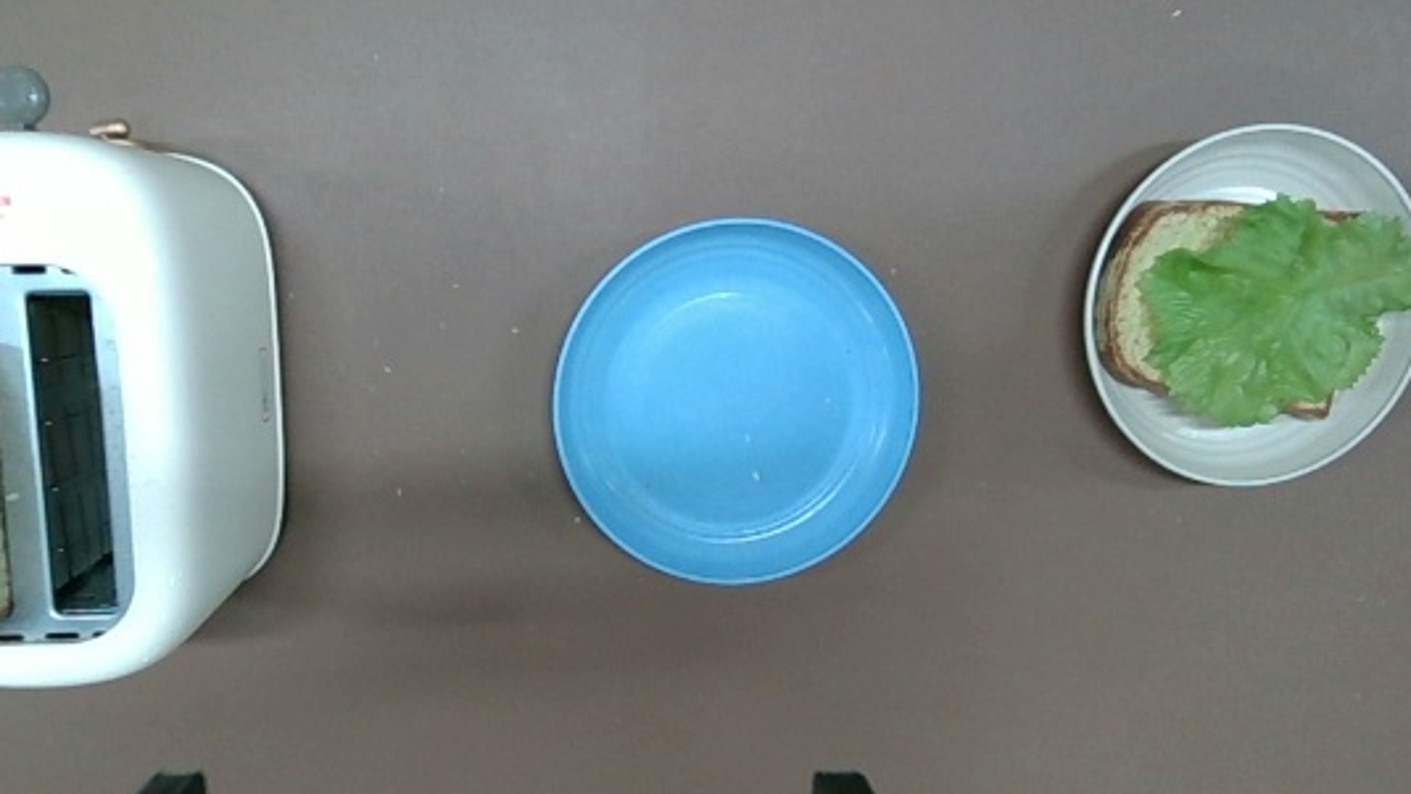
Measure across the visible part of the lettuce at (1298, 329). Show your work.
Real span: about 10.8 cm
Opposite edges: (1240, 220), (1333, 394)
Apparent span = sqrt((1333 - 1240)^2 + (394 - 220)^2) = 197 px
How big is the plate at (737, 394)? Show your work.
Real span: about 19.9 cm
Opposite edges: (737, 220), (737, 584)
Apparent span = 584 - 220 = 364 px
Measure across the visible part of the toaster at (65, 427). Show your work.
Real span: about 21.6 cm
Opposite edges: (45, 134), (84, 681)
Apparent span = sqrt((84 - 45)^2 + (681 - 134)^2) = 548 px
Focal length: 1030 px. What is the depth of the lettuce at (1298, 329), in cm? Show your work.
Depth = focal length * real span / apparent span = 1030 * 10.8 / 197 = 56.5 cm
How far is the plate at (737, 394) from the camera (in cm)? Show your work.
Depth = focal length * real span / apparent span = 1030 * 19.9 / 364 = 56.3 cm
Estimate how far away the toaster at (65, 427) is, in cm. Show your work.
Depth = focal length * real span / apparent span = 1030 * 21.6 / 548 = 40.6 cm
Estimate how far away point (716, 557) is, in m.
0.570
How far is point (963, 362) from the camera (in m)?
0.578
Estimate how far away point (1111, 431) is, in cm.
58.8
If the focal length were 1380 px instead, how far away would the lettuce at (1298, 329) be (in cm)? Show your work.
Depth = focal length * real span / apparent span = 1380 * 10.8 / 197 = 75.7 cm
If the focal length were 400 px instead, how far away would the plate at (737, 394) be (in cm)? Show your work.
Depth = focal length * real span / apparent span = 400 * 19.9 / 364 = 21.9 cm
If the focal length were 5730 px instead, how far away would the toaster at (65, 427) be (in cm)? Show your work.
Depth = focal length * real span / apparent span = 5730 * 21.6 / 548 = 225.9 cm
